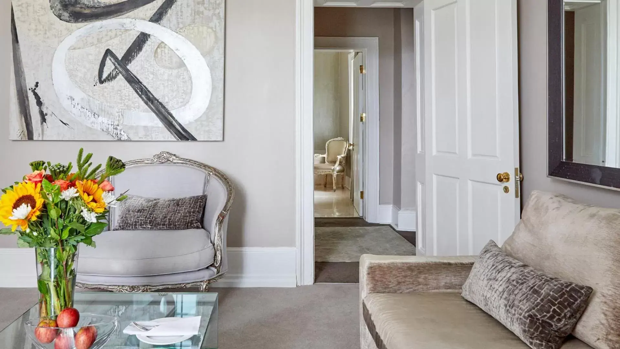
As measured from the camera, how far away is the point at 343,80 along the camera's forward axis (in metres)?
9.73

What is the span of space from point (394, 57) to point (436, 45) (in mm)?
2707

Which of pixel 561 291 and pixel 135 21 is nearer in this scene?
pixel 561 291

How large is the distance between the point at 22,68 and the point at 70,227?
238 cm

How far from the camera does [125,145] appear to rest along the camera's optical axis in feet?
11.2

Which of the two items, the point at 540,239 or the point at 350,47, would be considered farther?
the point at 350,47

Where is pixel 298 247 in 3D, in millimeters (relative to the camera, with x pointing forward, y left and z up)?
(3451, 83, -518)

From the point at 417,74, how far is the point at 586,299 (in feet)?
9.22

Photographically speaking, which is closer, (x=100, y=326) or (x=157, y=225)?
(x=100, y=326)

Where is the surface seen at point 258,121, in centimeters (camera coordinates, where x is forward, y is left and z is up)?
(343, 37, 37)

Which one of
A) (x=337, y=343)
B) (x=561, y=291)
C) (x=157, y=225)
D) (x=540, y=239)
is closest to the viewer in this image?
(x=561, y=291)

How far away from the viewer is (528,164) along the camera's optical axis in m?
2.55

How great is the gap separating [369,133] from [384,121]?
236 mm

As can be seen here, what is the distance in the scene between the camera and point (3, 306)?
2.96m

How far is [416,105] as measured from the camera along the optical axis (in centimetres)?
421

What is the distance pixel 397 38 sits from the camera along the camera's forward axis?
571cm

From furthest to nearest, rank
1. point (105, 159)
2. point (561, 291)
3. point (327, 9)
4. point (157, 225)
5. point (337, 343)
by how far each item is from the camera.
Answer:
point (327, 9) > point (105, 159) > point (157, 225) > point (337, 343) > point (561, 291)

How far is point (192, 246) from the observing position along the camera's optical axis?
8.93 ft

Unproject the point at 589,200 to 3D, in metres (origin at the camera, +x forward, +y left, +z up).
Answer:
(2.04, -1.18, -0.11)

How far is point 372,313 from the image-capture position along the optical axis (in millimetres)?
1795

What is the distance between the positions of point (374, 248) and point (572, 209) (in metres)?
3.07

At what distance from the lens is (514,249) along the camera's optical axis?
1801 millimetres

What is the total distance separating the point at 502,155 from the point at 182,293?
170 centimetres
